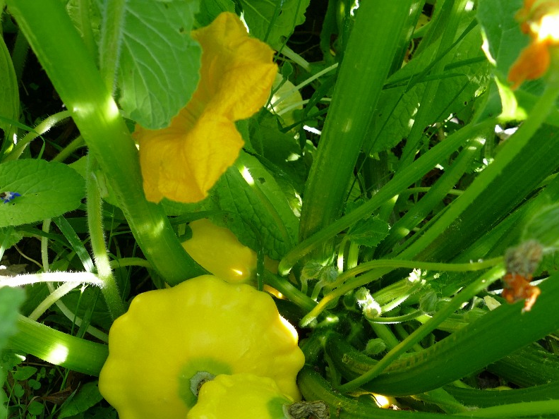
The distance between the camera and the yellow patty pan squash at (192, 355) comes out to 0.668 m.
